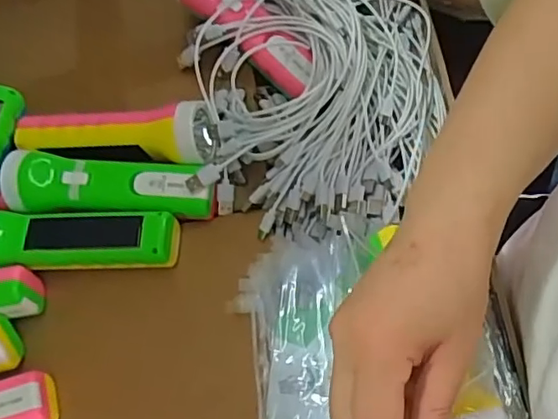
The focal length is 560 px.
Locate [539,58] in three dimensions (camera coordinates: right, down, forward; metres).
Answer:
(0.157, -0.091, 0.329)

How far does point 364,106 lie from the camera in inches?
18.96

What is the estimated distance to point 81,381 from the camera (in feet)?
1.513

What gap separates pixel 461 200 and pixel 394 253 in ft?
0.142

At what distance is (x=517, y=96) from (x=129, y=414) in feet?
1.196

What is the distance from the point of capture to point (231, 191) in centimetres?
49.4

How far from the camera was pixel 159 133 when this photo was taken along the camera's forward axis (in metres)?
0.487

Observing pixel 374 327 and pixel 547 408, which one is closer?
pixel 374 327

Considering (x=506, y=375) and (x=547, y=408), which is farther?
(x=506, y=375)

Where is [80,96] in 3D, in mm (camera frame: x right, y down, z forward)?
(-186, -104, 601)

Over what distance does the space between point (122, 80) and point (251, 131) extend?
0.178m

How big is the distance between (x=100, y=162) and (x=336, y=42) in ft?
0.722

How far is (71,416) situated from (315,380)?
0.199 metres

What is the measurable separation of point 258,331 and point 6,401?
185mm

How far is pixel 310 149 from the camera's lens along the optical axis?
465mm

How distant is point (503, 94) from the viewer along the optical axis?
32.5cm

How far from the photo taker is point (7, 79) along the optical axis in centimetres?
63.3

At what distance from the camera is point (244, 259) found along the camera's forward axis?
47.1 centimetres

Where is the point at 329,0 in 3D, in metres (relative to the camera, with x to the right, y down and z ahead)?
(0.049, -0.187, 0.535)

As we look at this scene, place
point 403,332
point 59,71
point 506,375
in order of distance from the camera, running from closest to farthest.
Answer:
point 403,332 → point 506,375 → point 59,71

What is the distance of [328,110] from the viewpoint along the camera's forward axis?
1.541 feet

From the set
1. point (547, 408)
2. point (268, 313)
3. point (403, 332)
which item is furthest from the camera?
point (268, 313)

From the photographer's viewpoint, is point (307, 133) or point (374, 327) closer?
point (374, 327)
